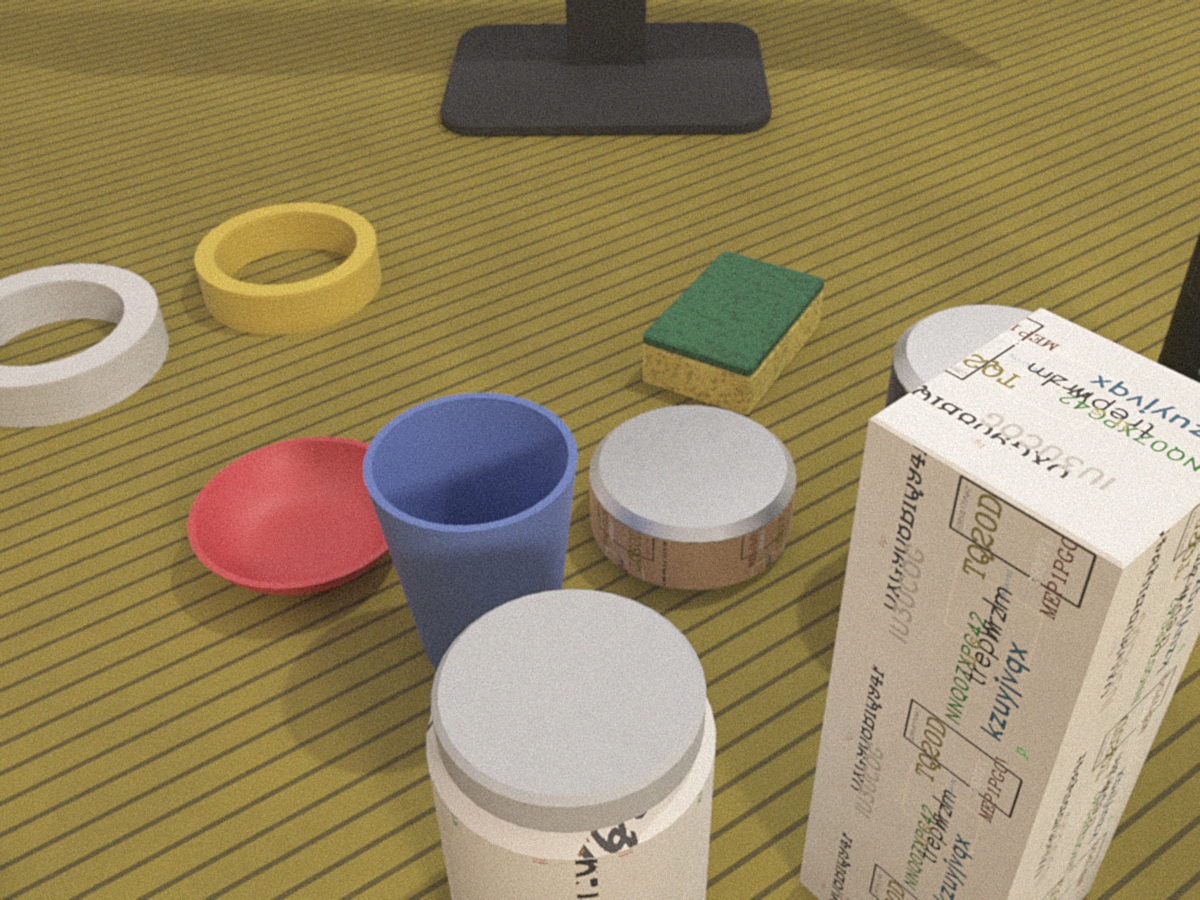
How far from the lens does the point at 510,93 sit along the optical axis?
85.3 centimetres

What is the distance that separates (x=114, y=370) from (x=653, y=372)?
25.9 centimetres

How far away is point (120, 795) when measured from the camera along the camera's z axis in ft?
1.45

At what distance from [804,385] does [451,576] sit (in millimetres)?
253

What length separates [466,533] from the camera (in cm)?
40.8

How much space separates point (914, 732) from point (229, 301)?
1.471 feet

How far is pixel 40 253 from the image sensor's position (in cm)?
72.4

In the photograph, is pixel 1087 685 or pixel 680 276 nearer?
pixel 1087 685

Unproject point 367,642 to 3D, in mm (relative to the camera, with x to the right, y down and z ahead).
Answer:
(-91, 75, 493)

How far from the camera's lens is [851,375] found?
0.62m

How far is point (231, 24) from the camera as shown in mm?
983

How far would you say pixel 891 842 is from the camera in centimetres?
35.7

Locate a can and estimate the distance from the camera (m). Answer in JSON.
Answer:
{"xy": [691, 497], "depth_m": 0.502}

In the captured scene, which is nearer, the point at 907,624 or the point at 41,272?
the point at 907,624

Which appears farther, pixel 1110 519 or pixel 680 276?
pixel 680 276

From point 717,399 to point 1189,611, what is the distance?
31.1 centimetres

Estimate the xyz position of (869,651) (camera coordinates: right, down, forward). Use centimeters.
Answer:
(6.9, 5.2, 32.5)

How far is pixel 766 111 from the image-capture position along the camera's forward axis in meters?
0.82
